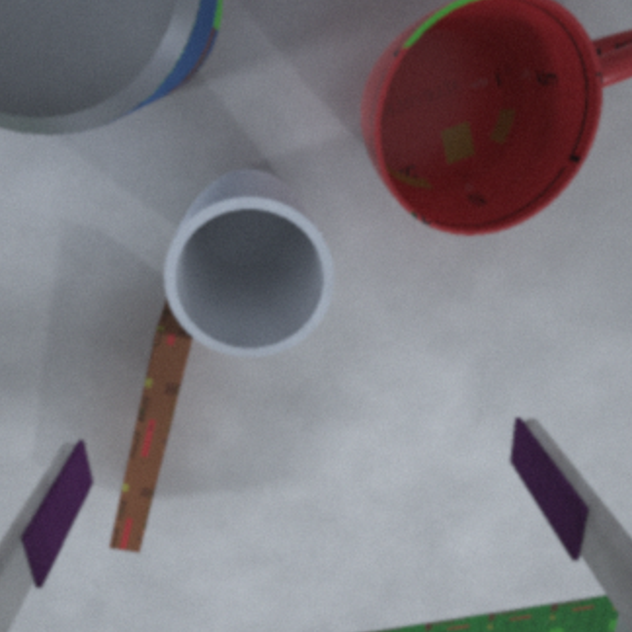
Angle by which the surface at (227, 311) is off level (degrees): 88
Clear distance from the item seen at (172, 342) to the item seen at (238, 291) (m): 0.019
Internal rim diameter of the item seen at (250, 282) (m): 0.046
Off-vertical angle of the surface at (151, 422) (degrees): 90
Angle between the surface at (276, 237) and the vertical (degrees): 89
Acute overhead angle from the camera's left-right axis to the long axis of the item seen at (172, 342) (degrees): 72
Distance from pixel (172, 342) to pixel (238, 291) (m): 0.033
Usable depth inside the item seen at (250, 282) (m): 0.070
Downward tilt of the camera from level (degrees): 65
